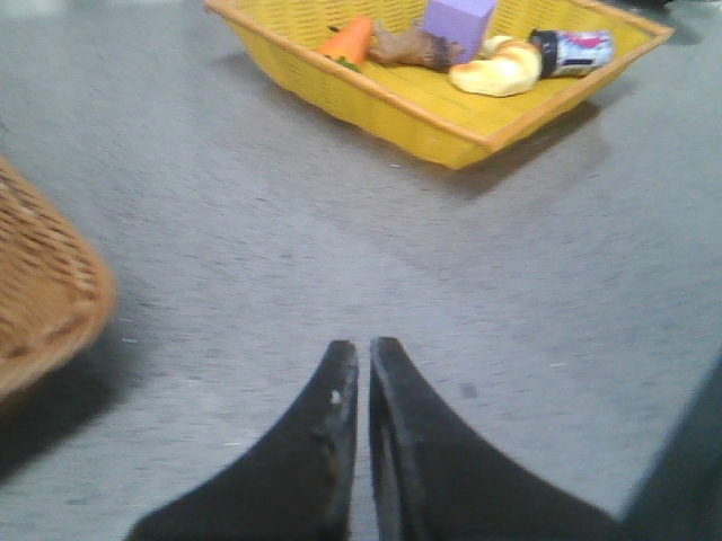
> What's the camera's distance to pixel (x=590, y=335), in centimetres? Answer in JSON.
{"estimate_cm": 33.4}
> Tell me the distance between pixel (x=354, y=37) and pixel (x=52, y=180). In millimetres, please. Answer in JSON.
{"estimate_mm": 302}
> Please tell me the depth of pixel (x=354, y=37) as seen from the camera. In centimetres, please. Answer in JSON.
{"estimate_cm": 53.1}
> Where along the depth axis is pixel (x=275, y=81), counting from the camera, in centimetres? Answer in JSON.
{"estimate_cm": 49.0}
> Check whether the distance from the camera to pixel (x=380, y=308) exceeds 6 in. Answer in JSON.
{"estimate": true}
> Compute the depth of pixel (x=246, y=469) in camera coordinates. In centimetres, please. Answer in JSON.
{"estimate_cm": 6.5}
